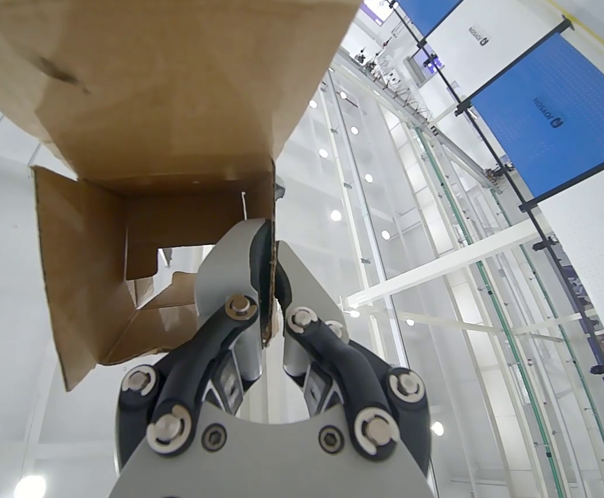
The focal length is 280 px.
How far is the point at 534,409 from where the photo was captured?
4512 mm

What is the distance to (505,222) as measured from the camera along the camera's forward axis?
6138 mm

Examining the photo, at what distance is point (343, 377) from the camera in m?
0.073

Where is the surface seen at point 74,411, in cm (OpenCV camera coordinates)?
(-344.7, 249.1, 369.6)

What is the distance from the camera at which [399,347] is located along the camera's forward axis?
433.0 cm

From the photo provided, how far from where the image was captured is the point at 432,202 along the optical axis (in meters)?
5.904

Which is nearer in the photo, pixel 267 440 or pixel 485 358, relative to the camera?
pixel 267 440

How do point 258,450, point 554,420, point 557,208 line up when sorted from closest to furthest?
point 258,450, point 557,208, point 554,420

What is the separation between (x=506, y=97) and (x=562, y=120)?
636mm

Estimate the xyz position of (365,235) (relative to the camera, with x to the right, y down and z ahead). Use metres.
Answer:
(1.173, -0.258, 5.320)

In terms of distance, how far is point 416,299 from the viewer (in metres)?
5.237

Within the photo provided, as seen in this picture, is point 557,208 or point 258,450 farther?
point 557,208

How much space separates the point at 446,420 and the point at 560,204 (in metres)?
3.936

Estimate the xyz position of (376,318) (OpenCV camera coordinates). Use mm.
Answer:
(1205, 1131, 4666)

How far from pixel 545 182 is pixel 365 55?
6.109 meters

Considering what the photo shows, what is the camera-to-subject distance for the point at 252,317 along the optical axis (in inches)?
3.41

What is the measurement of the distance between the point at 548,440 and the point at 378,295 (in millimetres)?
3663

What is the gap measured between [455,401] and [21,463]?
6867 mm

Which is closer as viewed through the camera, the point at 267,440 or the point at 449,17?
the point at 267,440

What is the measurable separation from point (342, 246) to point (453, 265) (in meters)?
2.322

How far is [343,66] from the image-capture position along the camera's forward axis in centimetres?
683.2

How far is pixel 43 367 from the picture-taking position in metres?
3.732

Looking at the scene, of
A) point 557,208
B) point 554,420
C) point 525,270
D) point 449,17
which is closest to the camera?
point 557,208
